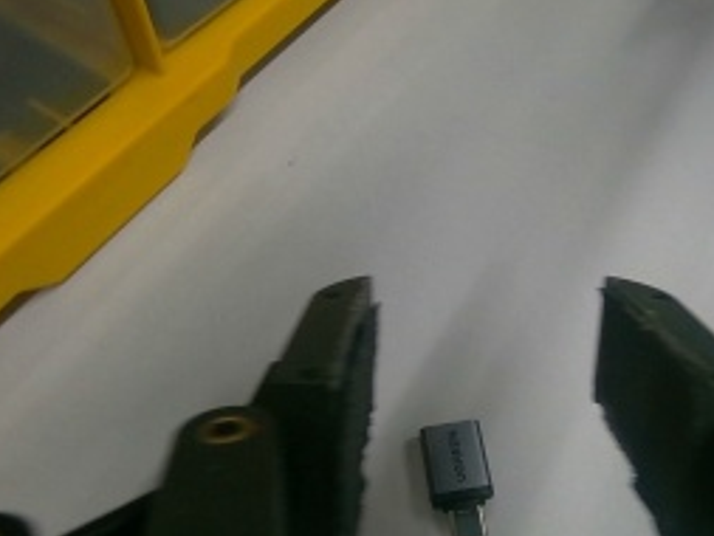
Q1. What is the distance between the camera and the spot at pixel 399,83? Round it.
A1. approximately 22 centimeters

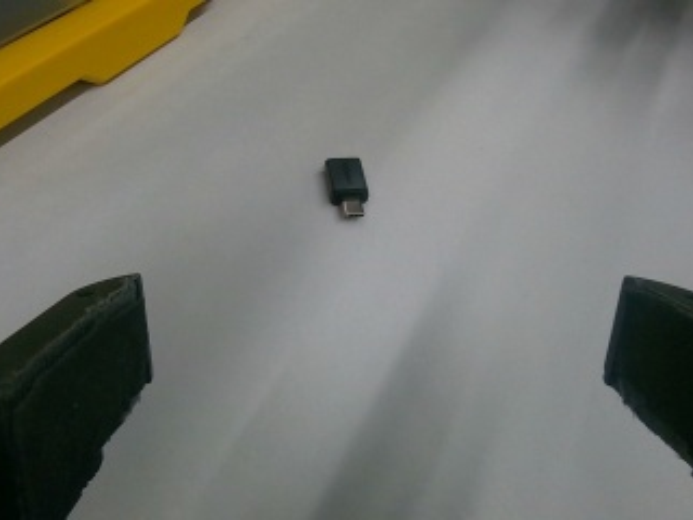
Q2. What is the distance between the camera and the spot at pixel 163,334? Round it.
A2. approximately 15 centimeters

